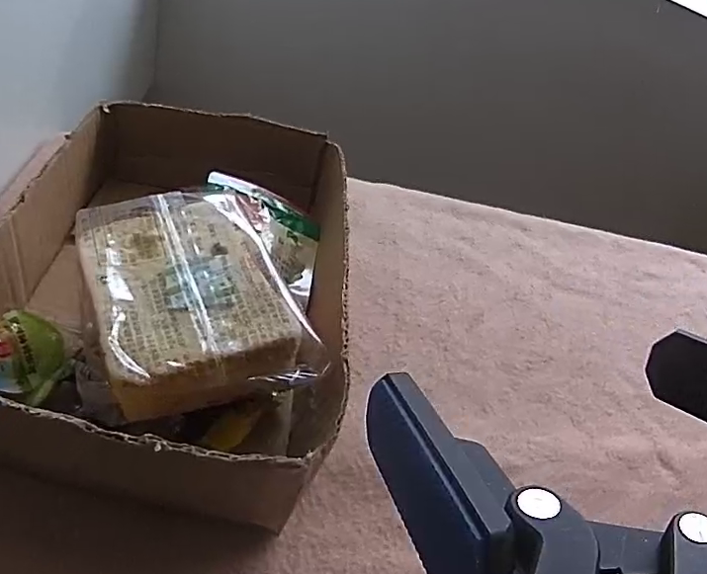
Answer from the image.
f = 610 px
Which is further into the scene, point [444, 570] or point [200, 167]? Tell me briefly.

That would be point [200, 167].

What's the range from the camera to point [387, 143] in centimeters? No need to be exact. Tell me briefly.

It's roughly 91 cm from the lens.

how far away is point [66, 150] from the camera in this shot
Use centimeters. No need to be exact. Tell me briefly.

I'd say 32 cm.

